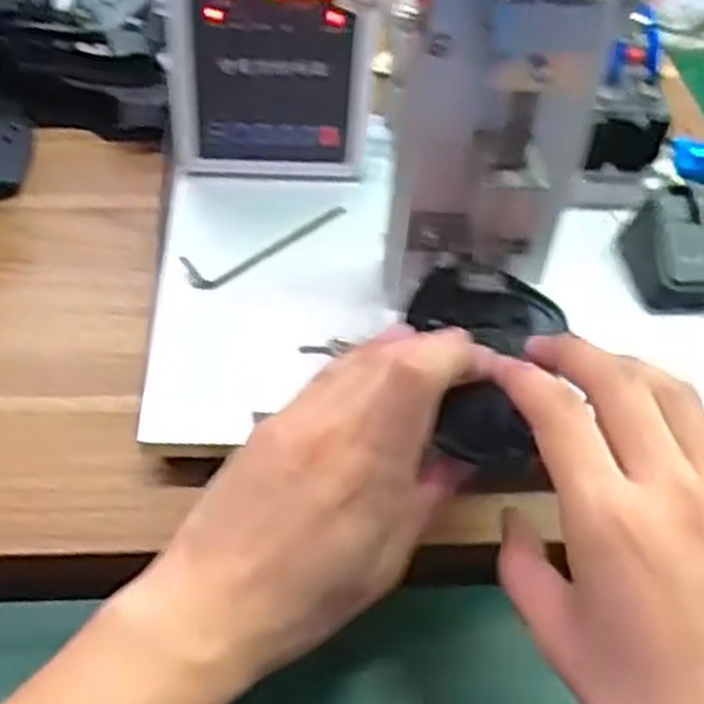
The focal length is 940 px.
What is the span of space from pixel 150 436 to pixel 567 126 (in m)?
0.22

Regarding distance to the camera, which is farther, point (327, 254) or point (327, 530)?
point (327, 254)

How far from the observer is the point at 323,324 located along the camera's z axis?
0.49 m

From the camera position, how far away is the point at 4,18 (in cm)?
65.4

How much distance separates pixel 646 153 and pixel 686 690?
340 mm

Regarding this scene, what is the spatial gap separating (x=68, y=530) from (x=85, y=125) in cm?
29.5

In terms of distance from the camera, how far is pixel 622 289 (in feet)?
1.68

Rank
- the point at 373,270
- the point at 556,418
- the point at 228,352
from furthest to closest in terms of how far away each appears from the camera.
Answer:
the point at 373,270 > the point at 228,352 > the point at 556,418

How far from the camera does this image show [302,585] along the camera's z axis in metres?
0.32

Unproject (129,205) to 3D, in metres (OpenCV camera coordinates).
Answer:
(-0.134, -0.087, 0.566)

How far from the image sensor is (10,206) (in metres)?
0.56

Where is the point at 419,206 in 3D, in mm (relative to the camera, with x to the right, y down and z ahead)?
(29, -63, 419)

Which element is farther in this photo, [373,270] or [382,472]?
[373,270]

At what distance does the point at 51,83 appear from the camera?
0.59 m

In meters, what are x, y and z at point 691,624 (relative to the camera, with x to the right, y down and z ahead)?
(0.102, 0.082, 0.279)

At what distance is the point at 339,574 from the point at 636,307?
0.836 feet

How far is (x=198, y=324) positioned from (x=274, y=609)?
0.19 m

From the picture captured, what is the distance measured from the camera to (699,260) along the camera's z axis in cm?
49.1

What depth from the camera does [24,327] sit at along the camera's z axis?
50.5 centimetres

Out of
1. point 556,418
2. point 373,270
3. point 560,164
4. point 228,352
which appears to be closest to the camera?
point 556,418

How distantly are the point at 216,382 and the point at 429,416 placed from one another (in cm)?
16.0

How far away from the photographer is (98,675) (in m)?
0.31

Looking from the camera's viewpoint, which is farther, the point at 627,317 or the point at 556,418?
the point at 627,317
